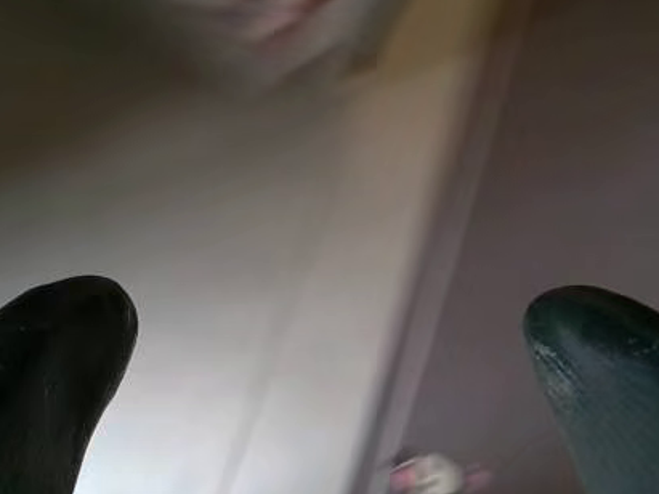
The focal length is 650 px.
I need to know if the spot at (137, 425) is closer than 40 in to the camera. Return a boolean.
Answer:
True
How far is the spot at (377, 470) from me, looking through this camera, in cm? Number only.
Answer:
64.2
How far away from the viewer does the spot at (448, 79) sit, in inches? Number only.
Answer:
32.5
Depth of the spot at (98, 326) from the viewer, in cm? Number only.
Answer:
8.8
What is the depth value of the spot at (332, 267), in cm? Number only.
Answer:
71.0
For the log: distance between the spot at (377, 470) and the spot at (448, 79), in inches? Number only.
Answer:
18.8
